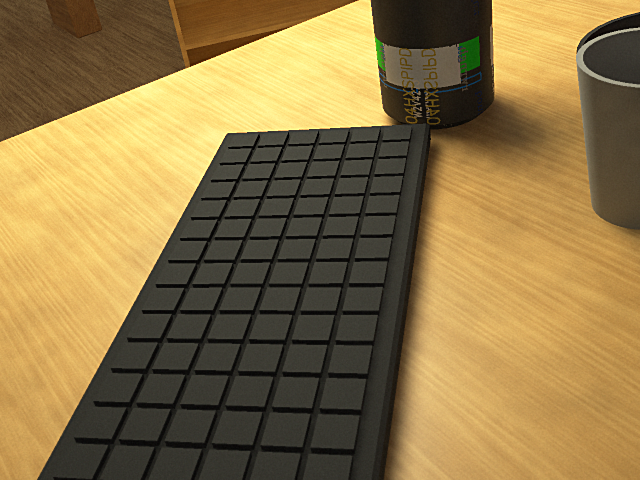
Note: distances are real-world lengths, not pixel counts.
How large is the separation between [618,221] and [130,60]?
96.21 inches

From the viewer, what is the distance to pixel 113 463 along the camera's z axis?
1.001 ft

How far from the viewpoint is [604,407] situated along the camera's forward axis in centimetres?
31.4

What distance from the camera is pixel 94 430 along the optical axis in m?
0.320

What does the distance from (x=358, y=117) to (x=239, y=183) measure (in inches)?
4.54

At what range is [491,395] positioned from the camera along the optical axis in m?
0.328

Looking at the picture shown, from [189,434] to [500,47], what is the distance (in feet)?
1.328

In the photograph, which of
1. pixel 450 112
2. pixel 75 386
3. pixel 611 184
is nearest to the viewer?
pixel 75 386

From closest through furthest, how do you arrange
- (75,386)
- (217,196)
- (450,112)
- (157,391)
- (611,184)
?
(157,391) < (75,386) < (611,184) < (217,196) < (450,112)

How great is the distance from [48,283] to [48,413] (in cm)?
10.1

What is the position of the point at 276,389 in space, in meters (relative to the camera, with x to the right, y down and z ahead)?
(-0.017, 0.060, 0.328)

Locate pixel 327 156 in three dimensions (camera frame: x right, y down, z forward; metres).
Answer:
(0.004, -0.048, 0.472)

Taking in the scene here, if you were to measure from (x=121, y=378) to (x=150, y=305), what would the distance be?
47 mm

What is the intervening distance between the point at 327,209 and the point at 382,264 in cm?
6.3

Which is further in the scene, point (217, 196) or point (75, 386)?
point (217, 196)

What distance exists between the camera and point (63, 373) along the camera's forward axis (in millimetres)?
377

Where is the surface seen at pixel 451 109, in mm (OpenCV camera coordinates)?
(80, -80, 500)

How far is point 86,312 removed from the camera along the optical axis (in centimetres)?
41.2

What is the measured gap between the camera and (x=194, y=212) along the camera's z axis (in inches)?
17.43

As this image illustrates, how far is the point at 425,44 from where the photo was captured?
1.563 feet

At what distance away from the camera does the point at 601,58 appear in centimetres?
40.0

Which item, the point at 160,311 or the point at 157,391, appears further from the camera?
the point at 160,311

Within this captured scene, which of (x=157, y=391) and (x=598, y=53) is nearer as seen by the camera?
(x=157, y=391)
